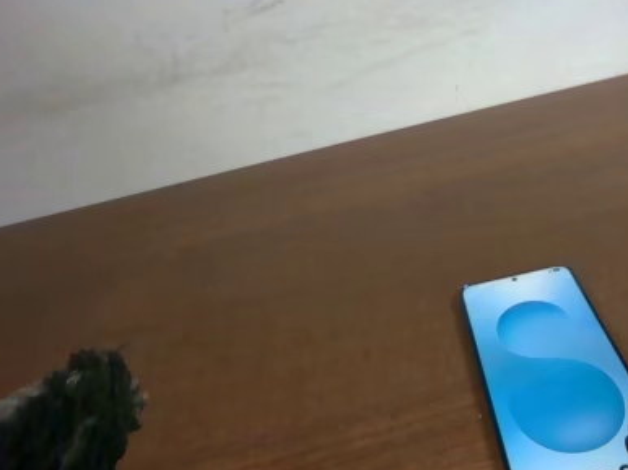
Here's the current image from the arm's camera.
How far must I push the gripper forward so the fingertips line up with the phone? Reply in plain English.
For the fingertips to be even with the phone, the arm must advance 14cm.
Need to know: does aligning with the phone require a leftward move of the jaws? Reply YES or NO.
NO
